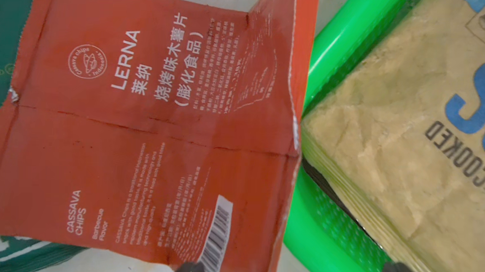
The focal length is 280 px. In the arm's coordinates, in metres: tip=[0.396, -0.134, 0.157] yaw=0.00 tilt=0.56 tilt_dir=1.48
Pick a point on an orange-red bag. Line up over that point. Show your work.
Orange-red bag: pixel (144, 150)
Spot straight below the gripper: (274, 193)
Gap right in the picture ~ -0.101 m
Gap up in the picture ~ 0.032 m
Picture right, in the arm's axes = (cos(yaw), sin(yaw)) = (cos(0.00), sin(0.00)) = (1.000, 0.000)
Picture up, in the arm's axes = (-sin(yaw), cos(yaw)) = (0.000, 1.000)
Move = gap right * picture right + gap up * picture up = -0.101 * (1.000, 0.000) + 0.032 * (0.000, 1.000) = (-0.101, 0.032) m
New position = tip + move = (0.396, -0.134) + (-0.101, 0.032) = (0.295, -0.102) m
Distance to move = sqrt((-0.101)**2 + 0.032**2) = 0.106 m
Lined up before moving (within 0.02 m)? 0.106 >= 0.02, so no
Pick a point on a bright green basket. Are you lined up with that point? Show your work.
Bright green basket: pixel (327, 241)
Spot straight below the gripper: (274, 193)
Gap right in the picture ~ 0.026 m
Gap up in the picture ~ -0.011 m
Picture right, in the arm's axes = (cos(yaw), sin(yaw)) = (cos(0.00), sin(0.00)) = (1.000, 0.000)
Picture up, in the arm's axes = (-sin(yaw), cos(yaw)) = (0.000, 1.000)
Move = gap right * picture right + gap up * picture up = 0.026 * (1.000, 0.000) + (-0.011) * (0.000, 1.000) = (0.026, -0.011) m
New position = tip + move = (0.396, -0.134) + (0.026, -0.011) = (0.422, -0.145) m
Distance to move = sqrt(0.026**2 + (-0.011)**2) = 0.028 m
Lined up (within 0.02 m)? 0.028 >= 0.02, so no
